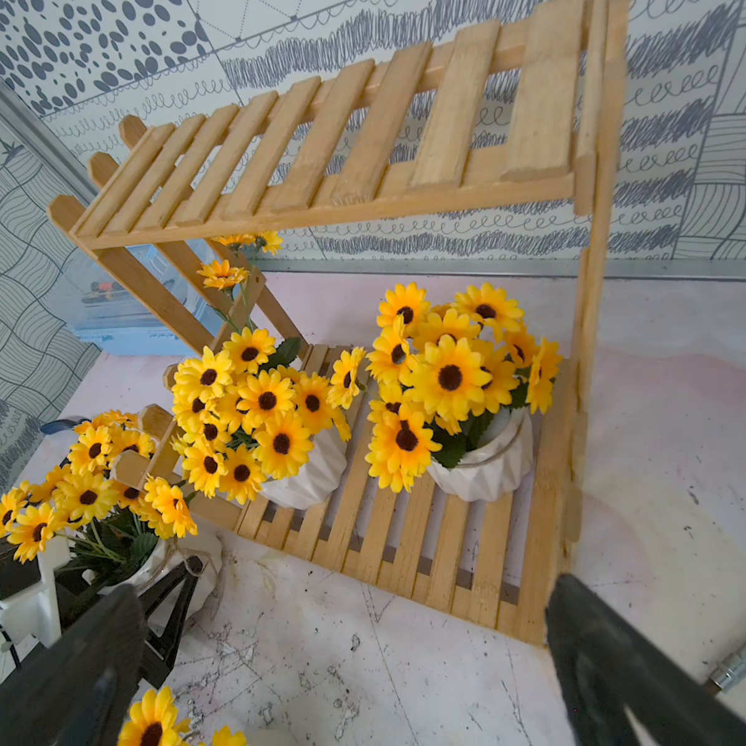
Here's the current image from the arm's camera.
Pulling the silver shaft toward the side edge of the photo it's closest to: left or right?
A. right
B. left
A.
If you push the silver shaft sideways from its left side, as seen from the camera, does it move away from the gripper or toward the gripper?
A. toward the gripper
B. away from the gripper
B.
